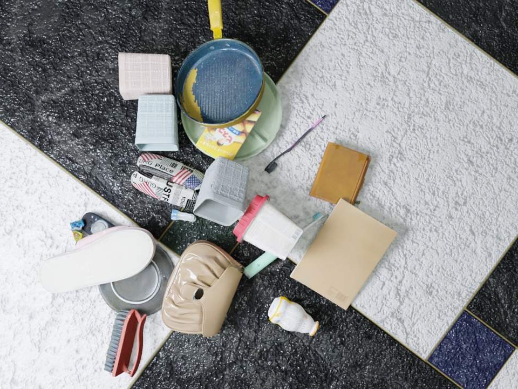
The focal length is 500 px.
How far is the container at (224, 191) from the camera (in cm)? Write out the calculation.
Endpoints: (235, 162), (215, 222)
Physical span ~ 13.6 cm
Span in pixels = sqrt((235 - 215)**2 + (222 - 162)**2) = 63 px
Distance from the camera = focal length * physical span / span in pixels = 500 * 13.6 / 63 = 107.9 cm
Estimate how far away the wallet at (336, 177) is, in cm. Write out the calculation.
Endpoints: (350, 148), (330, 202)
Physical span ~ 13.0 cm
Span in pixels = sqrt((350 - 330)**2 + (202 - 148)**2) = 58 px
Distance from the camera = focal length * physical span / span in pixels = 500 * 13.0 / 58 = 112.1 cm
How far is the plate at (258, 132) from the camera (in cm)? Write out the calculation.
Endpoints: (189, 139), (281, 99)
Physical span ~ 22.8 cm
Span in pixels = sqrt((281 - 189)**2 + (139 - 99)**2) = 100 px
Distance from the camera = focal length * physical span / span in pixels = 500 * 22.8 / 100 = 114.0 cm
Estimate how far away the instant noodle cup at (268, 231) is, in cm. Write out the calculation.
Endpoints: (244, 213), (294, 245)
Physical span ~ 13.0 cm
Span in pixels = sqrt((294 - 244)**2 + (245 - 213)**2) = 59 px
Distance from the camera = focal length * physical span / span in pixels = 500 * 13.0 / 59 = 110.2 cm
